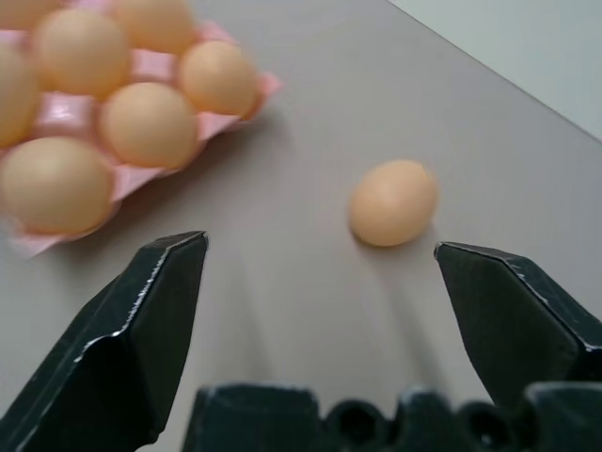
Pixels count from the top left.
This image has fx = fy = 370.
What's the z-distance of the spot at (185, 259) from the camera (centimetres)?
8.0 centimetres

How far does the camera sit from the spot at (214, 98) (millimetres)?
175 millimetres

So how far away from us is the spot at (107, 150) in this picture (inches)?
6.2 inches

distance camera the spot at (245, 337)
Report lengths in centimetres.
14.9 centimetres

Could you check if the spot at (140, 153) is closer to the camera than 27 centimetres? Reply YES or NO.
YES

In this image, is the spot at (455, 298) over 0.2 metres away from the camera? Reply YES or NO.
NO

